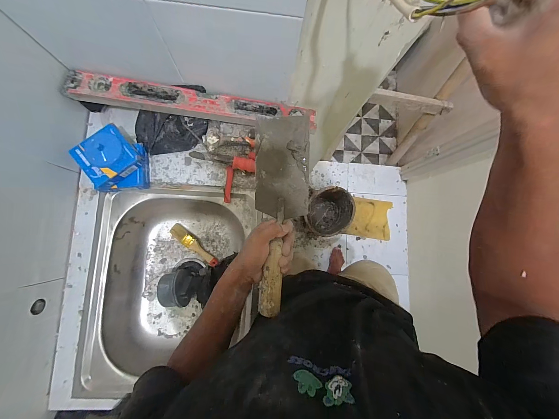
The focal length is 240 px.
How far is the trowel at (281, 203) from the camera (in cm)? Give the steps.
Edge pixels: (277, 116), (277, 314)
Actual span parallel to the image plane ≈ 34.3 cm
Span in pixels = 314 - 116 = 198 px
Depth = focal length × actual span / span in pixels = 240 × 34.3 / 198 = 41.6 cm
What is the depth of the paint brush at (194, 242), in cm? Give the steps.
Edge pixels: (172, 227), (217, 263)
Actual span parallel to the image plane ≈ 17.3 cm
Span in pixels = √((217 - 172)² + (263 - 227)²) = 58 px
Depth = focal length × actual span / span in pixels = 240 × 17.3 / 58 = 71.6 cm
